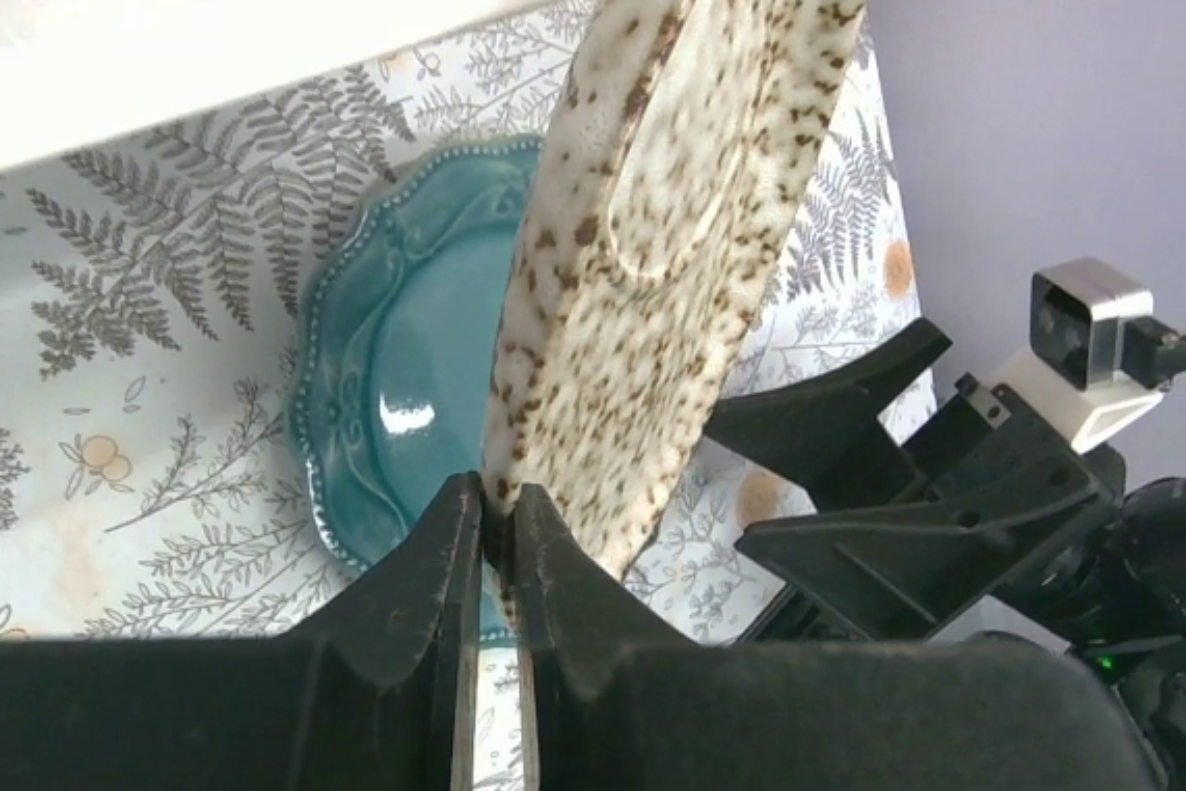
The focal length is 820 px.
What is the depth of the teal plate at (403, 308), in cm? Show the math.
True size ≈ 14.9 cm
Edge pixels: (356, 567), (436, 153)
Apparent size = √((436 − 356)² + (567 − 153)²) = 422 px
Distance = focal length × true size ÷ apparent size = 820 × 14.9 ÷ 422 = 29.0 cm
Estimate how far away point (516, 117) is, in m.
0.34
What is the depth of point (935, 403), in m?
0.66
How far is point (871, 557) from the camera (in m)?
0.30
